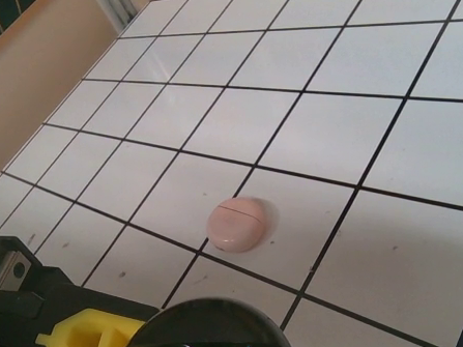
width of the round pink disc @ (236, 225) (m)? Answer in a sentence.
Answer: The estimated width of the round pink disc @ (236, 225) is 0.048 meters.
Find the distance between the round pink disc @ (236, 225) and the camera. Give it in m. Answer in a sentence.
Answer: The camera sees the round pink disc @ (236, 225) at a depth of 0.332 meters.
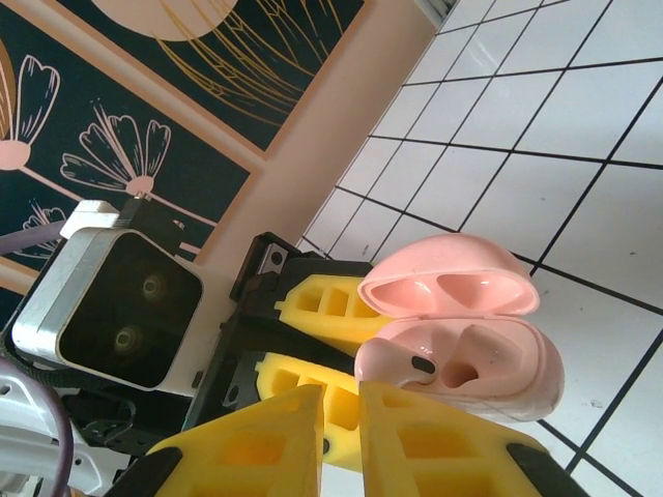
width of the lid @ (457, 274) (m)? Answer in a sentence.
Answer: The estimated width of the lid @ (457, 274) is 0.022 meters.
Find the distance between the lid @ (457, 274) and the camera. Give it in m. Answer in a sentence.
Answer: The camera sees the lid @ (457, 274) at a depth of 0.101 meters.
